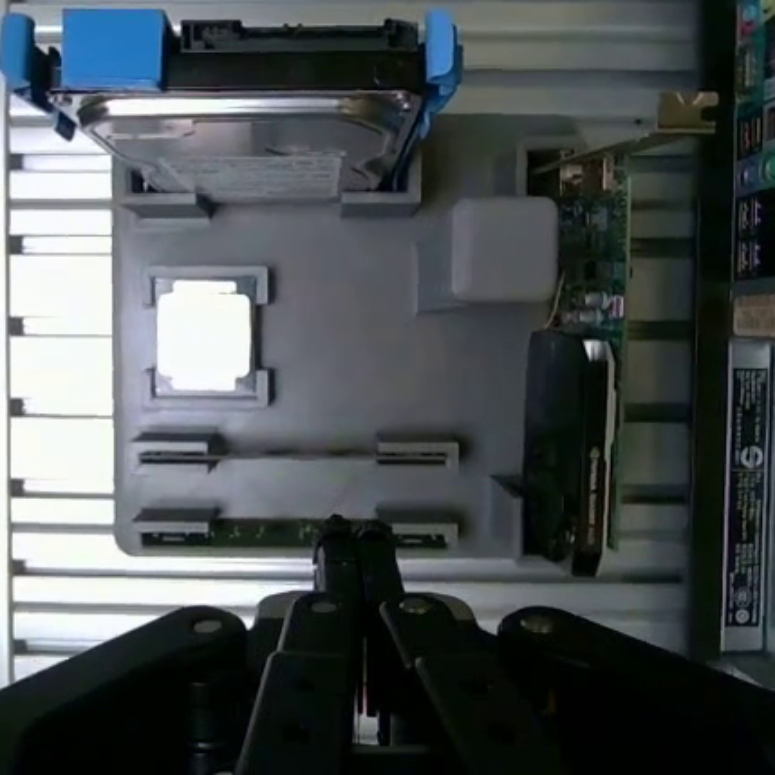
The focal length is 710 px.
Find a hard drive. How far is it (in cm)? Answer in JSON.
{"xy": [217, 111], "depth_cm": 18.8}
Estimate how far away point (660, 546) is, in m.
0.34
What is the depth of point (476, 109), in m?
0.33
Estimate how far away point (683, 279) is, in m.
0.33
